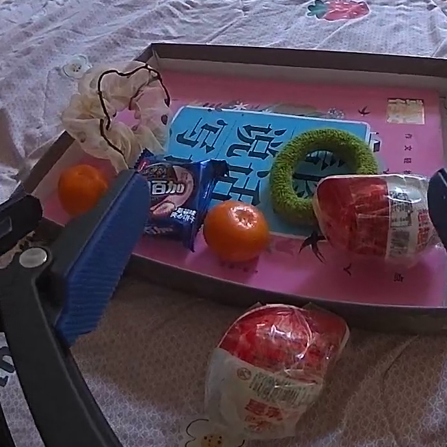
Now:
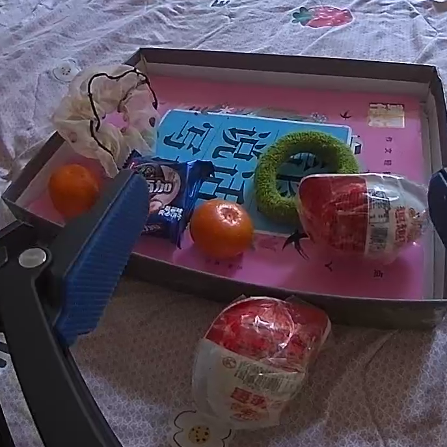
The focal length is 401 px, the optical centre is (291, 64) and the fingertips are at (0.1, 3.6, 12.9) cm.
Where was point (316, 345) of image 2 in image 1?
[334, 354]
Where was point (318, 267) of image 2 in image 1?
[336, 271]
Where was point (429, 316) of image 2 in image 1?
out of view
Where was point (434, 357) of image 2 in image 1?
out of view
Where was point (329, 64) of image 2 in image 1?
[346, 58]
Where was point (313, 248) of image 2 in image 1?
[331, 251]
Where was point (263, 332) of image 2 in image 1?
[280, 342]
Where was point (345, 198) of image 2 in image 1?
[365, 201]
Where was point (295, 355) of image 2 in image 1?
[312, 366]
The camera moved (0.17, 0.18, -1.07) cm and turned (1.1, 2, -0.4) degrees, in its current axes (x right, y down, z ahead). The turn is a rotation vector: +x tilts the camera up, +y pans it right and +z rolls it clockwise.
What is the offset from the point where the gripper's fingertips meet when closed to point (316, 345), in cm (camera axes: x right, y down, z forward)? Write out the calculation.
In image 1: (334, 354)
Lens distortion: too large to triangulate
Estimated depth ≈ 15.9 cm
Right of the camera ≈ 1.2 cm
Down from the camera ≈ 13.6 cm
From the fingertips = (right, down, depth) - fingertips = (1.2, 13.6, 15.9) - (0.1, 3.6, 12.9) = (1.1, 10.0, 3.0) cm
Between the fingers? no
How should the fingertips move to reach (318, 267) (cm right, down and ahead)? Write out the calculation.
In image 1: (336, 271)
Lens distortion: too large to triangulate
Estimated depth ≈ 21.6 cm
Right of the camera ≈ 1.6 cm
Down from the camera ≈ 12.0 cm
From the fingertips = (right, down, depth) - fingertips = (1.6, 12.0, 21.6) - (0.1, 3.6, 12.9) = (1.5, 8.4, 8.7) cm
Between the fingers? no
